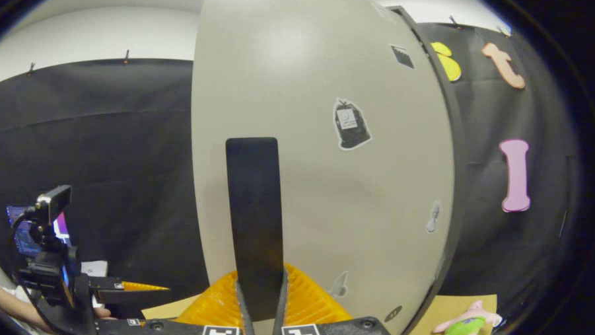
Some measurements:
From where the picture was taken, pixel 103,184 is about 83.6 centimeters away.
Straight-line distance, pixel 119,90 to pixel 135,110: 19.1 centimeters.
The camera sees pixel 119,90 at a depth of 82.4 centimeters.
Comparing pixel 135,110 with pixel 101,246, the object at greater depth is pixel 135,110.
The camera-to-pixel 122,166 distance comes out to 97.0 centimeters.
